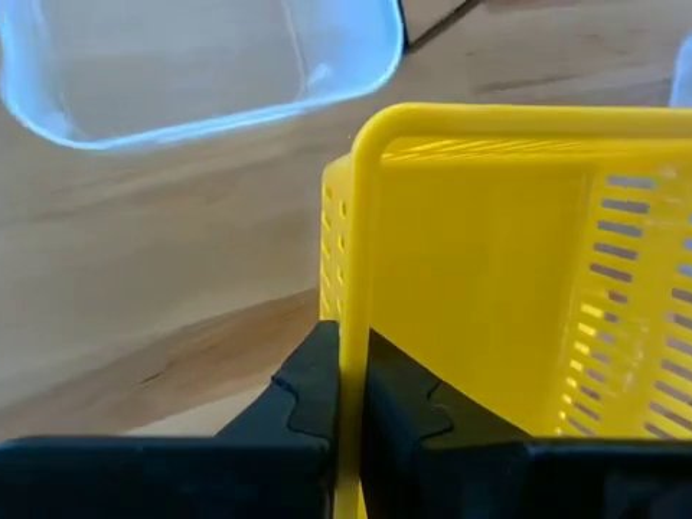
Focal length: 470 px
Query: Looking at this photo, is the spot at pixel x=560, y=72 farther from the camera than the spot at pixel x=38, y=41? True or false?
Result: True
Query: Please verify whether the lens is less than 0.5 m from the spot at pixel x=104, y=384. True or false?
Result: True
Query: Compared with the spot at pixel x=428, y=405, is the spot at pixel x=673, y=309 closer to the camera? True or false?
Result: False
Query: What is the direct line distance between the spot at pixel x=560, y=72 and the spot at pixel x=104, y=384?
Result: 0.338 m
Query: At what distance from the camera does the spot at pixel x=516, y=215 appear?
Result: 0.177 m
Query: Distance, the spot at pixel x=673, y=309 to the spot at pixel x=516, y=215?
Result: 0.057 m
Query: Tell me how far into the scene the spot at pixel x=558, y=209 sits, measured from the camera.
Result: 0.180 m
